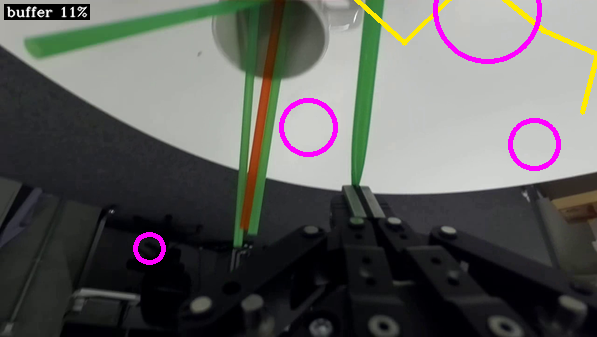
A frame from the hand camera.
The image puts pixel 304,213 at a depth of 274 cm.
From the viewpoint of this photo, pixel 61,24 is 37 cm away.
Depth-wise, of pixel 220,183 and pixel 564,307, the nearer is pixel 564,307.
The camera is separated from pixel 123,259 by 306 cm.
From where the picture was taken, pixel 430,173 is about 61 cm away.
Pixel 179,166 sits 215 cm from the camera.
